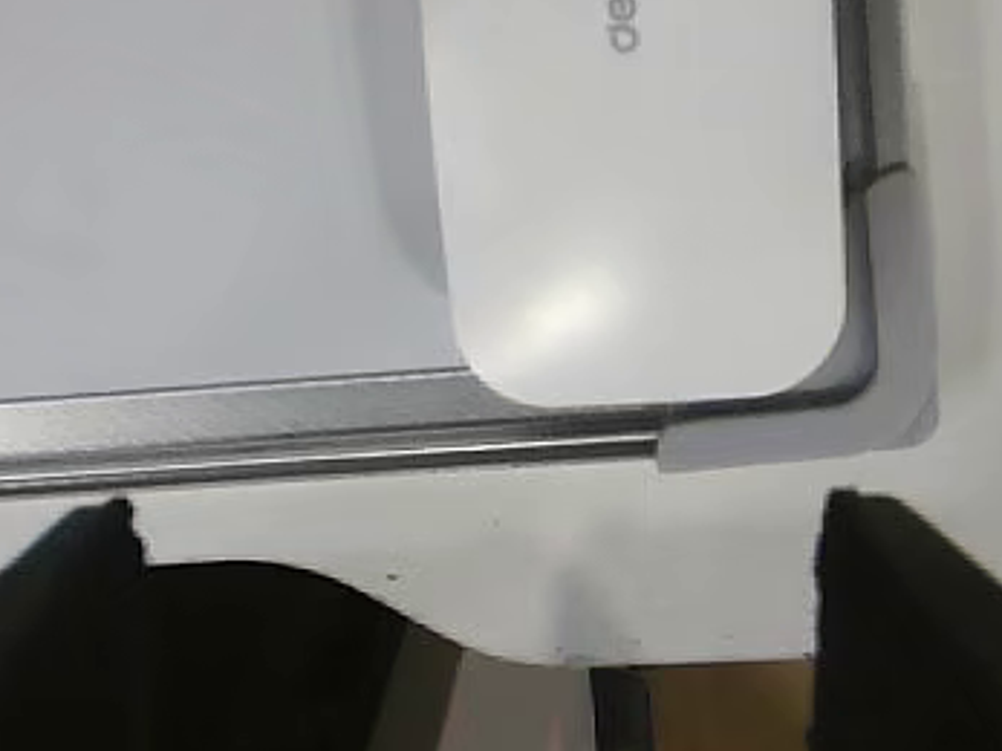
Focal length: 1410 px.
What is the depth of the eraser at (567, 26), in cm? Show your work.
True span: about 6.1 cm
Edge pixels: (422, 33), (832, 16)
Span in pixels = sqrt((832 - 422)^2 + (33 - 16)^2) = 410 px
Distance = focal length * true span / span in pixels = 1410 * 6.1 / 410 = 21.0 cm
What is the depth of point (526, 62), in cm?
21.4
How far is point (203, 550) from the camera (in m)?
0.280
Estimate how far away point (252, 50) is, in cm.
25.3
